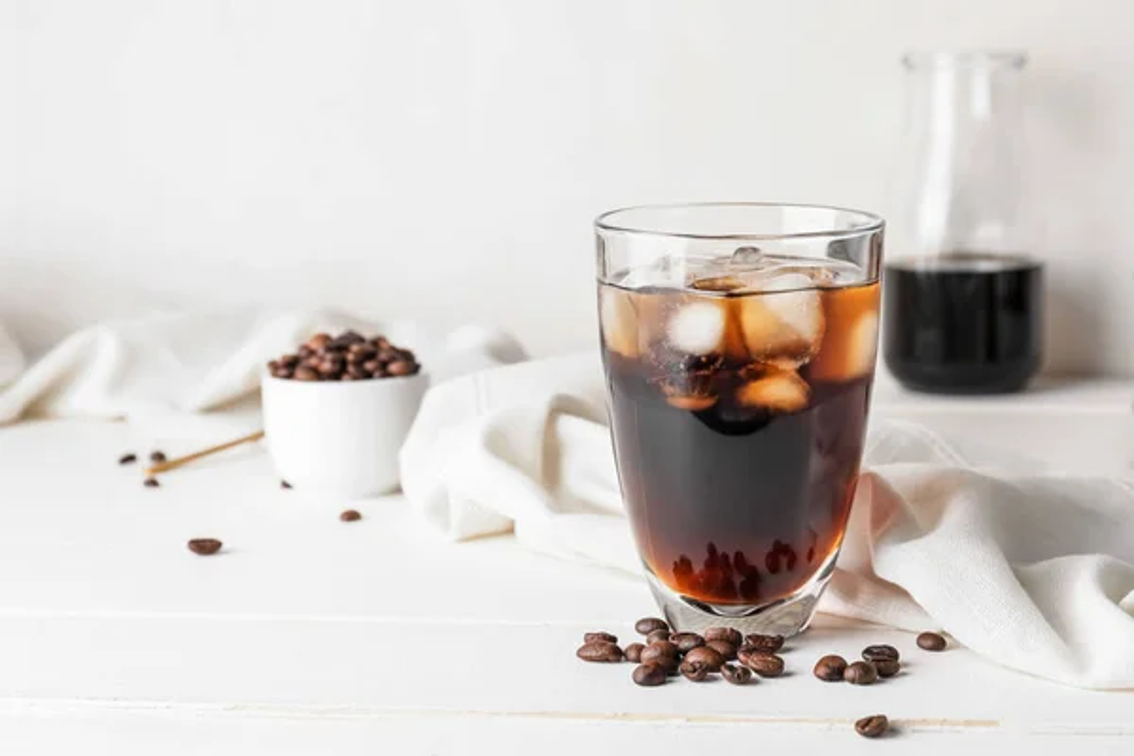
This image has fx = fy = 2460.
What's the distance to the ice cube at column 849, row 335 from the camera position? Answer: 71.3 centimetres
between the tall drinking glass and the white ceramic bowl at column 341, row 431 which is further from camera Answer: The white ceramic bowl
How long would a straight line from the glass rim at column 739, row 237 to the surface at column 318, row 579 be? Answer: 19.3 centimetres
